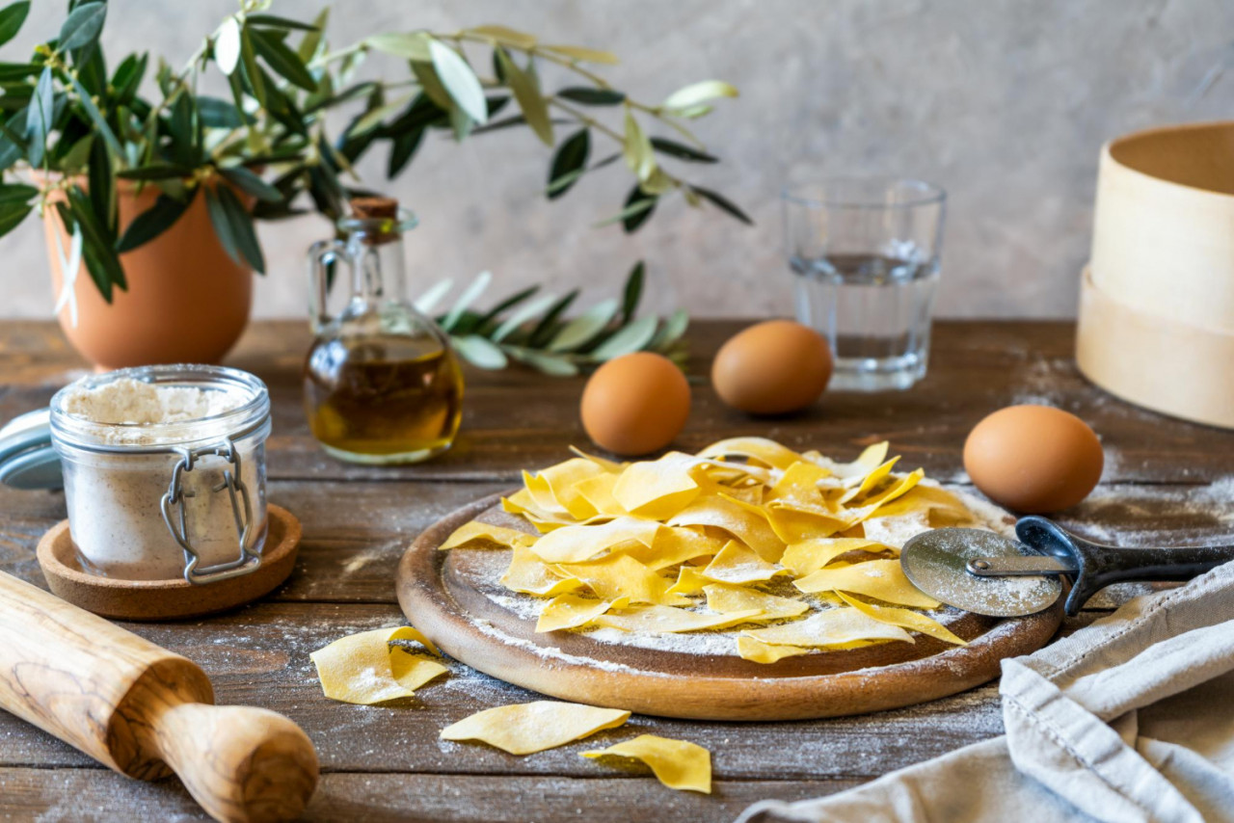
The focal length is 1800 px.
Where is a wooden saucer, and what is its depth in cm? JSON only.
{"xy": [167, 590], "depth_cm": 68.8}
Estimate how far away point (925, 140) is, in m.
1.104
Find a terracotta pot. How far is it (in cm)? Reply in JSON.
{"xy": [157, 294], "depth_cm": 91.6}
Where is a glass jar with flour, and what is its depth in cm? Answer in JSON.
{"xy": [164, 471], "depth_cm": 67.7}
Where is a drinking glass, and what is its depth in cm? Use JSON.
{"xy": [867, 274], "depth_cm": 94.1}
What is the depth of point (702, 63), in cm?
108.5
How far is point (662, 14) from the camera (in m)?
1.075
